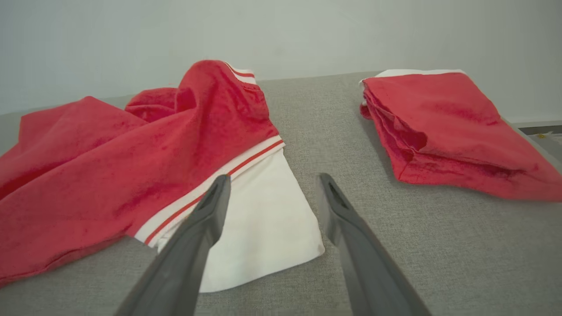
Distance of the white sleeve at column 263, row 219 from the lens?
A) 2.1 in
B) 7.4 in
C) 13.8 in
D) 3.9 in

B

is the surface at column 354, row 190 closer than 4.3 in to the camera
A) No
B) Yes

A

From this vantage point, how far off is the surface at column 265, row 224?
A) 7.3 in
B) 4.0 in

A

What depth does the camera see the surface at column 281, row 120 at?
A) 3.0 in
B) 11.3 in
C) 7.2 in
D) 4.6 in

B

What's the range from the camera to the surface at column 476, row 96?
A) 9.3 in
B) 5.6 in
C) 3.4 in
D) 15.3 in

A

